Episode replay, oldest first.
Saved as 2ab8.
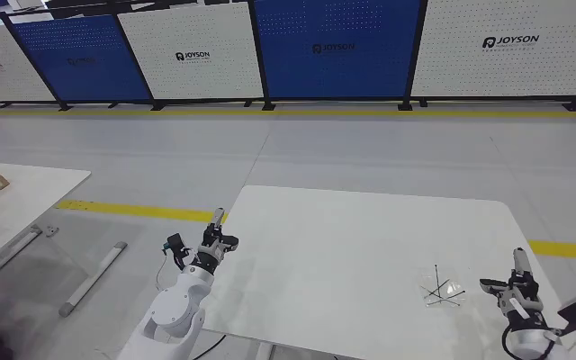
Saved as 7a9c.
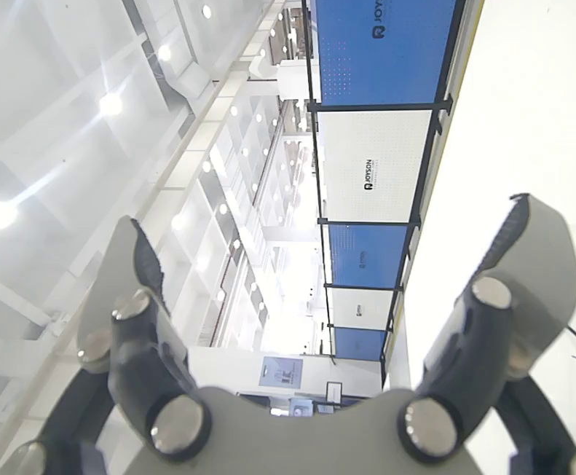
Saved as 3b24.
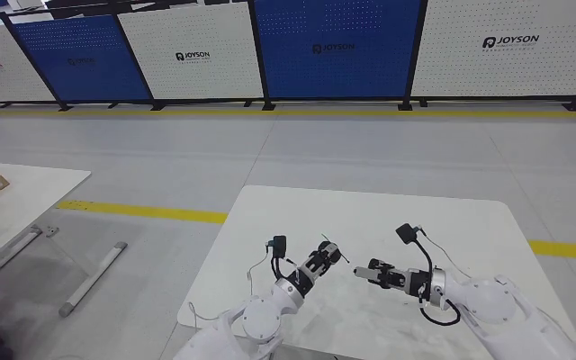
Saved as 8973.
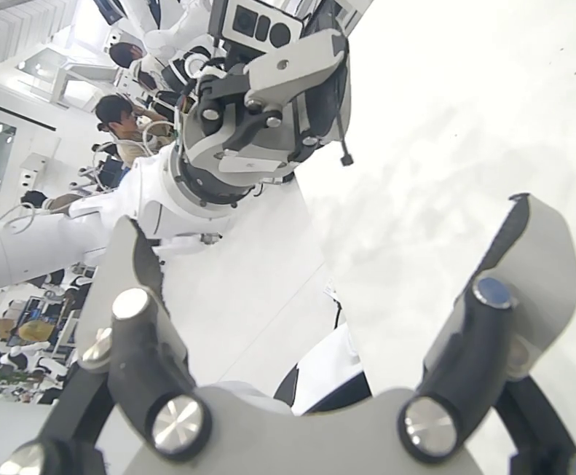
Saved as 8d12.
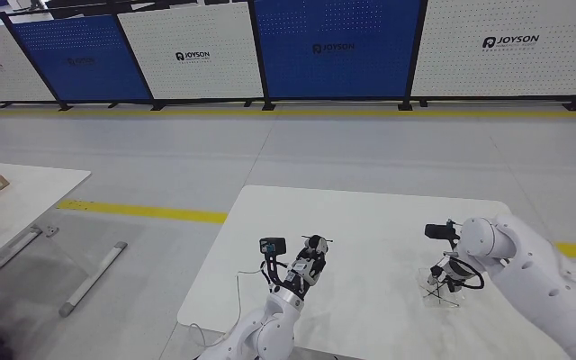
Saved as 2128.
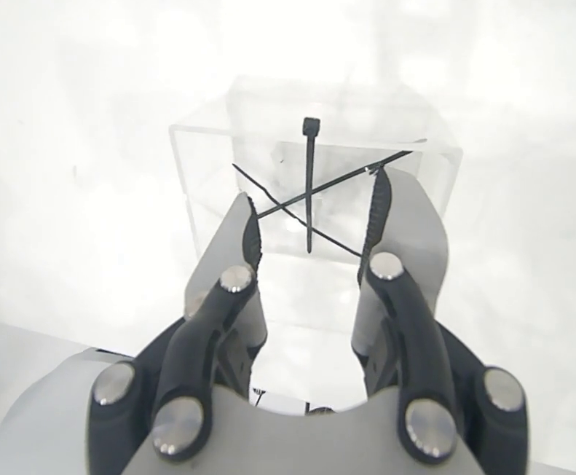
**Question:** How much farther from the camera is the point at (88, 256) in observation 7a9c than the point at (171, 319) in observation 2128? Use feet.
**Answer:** 16.5

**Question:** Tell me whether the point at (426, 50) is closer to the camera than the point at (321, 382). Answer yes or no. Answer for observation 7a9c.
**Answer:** Yes.

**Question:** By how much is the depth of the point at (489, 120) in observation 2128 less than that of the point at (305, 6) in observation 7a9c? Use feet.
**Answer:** 5.8

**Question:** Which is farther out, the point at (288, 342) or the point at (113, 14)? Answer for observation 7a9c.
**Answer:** point at (288, 342)

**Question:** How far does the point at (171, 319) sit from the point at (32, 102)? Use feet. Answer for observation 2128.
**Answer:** 0.5

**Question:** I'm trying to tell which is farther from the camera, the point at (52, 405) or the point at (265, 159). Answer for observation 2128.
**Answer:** point at (52, 405)

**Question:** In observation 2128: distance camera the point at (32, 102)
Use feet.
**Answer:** 0.5

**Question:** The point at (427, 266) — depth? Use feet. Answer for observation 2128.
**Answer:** 0.3

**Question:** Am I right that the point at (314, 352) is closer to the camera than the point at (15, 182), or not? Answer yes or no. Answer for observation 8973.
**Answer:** Yes.

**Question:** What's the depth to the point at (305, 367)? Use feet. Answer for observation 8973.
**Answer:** 2.9

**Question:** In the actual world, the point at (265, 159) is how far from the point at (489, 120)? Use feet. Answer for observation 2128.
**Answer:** 0.3

